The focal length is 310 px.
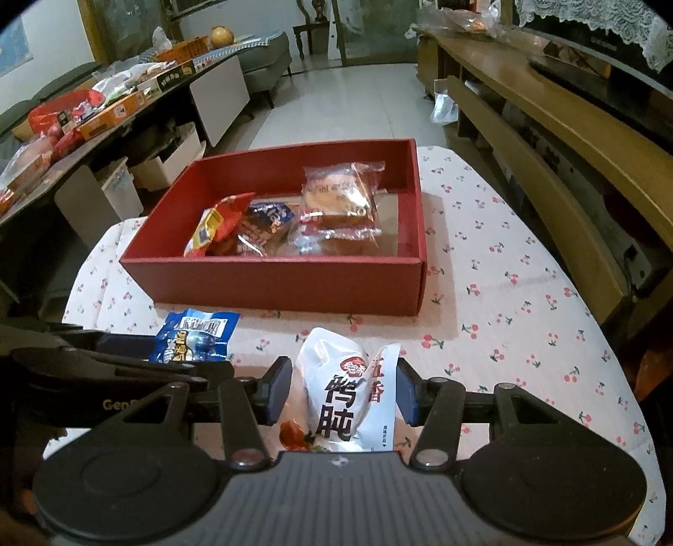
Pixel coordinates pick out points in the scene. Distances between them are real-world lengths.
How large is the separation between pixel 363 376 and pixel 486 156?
758 mm

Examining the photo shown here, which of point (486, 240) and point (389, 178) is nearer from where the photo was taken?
point (486, 240)

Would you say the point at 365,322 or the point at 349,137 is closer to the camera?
the point at 365,322

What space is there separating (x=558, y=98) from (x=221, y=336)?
19.56 inches

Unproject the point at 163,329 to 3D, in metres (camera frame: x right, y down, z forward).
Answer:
(-0.135, 0.028, 0.214)

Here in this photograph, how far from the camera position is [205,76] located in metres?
0.875

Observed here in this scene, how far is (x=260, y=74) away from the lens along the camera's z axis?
4.193ft

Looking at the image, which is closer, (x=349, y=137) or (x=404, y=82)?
(x=349, y=137)

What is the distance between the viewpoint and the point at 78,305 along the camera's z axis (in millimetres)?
317

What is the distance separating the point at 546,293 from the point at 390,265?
0.170 meters

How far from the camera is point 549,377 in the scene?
8.08 inches

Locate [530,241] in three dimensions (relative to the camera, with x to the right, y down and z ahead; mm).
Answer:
(210, -57, 295)

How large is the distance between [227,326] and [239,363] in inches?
2.32

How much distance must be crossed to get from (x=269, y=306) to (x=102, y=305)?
0.811 ft

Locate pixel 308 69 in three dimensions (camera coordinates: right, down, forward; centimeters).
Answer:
(-24.5, -183.6, 208.6)

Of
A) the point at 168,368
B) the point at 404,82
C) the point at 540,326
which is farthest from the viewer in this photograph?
the point at 404,82

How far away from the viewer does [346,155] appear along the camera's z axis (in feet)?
1.102

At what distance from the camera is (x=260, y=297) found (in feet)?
0.876

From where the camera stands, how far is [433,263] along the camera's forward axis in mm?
291

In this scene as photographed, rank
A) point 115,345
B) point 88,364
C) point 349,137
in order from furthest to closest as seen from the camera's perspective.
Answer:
point 349,137, point 115,345, point 88,364

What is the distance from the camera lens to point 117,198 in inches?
23.14

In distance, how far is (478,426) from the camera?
0.642 feet

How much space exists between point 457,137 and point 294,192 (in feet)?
2.008
